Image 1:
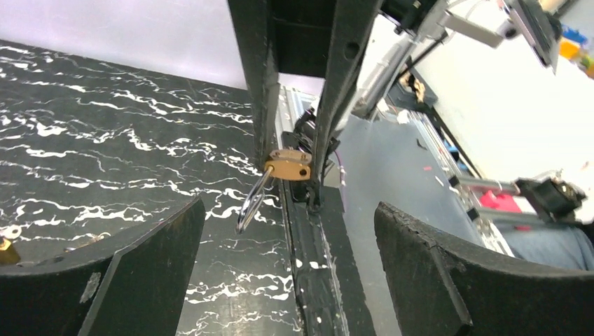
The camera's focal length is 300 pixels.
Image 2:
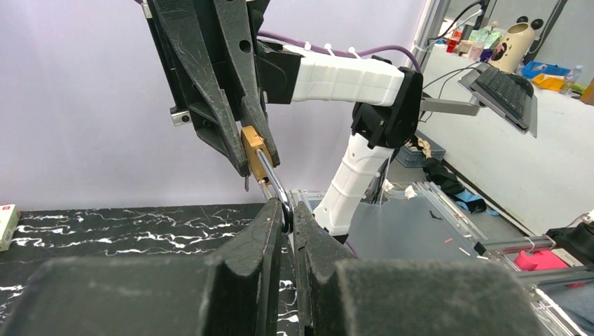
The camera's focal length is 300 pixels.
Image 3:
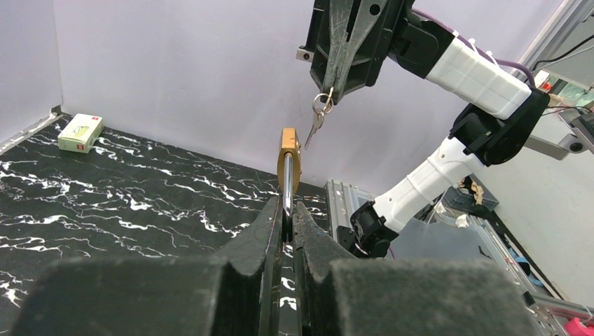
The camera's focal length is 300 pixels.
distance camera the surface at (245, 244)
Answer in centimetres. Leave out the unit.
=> 9.0
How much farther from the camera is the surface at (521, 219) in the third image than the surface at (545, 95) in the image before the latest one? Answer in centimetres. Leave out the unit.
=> 42.5
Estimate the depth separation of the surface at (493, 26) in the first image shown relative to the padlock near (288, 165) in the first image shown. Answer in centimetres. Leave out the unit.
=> 59.6
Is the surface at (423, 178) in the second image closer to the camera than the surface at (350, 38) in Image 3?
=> no
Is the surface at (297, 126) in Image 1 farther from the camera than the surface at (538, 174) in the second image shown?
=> no
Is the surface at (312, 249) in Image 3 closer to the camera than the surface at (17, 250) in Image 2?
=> yes
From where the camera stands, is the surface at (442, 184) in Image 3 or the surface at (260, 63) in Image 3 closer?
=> surface at (442, 184) in Image 3
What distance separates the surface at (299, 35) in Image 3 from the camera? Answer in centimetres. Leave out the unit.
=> 66.6
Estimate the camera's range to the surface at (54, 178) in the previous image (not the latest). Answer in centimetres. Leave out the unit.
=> 70.5
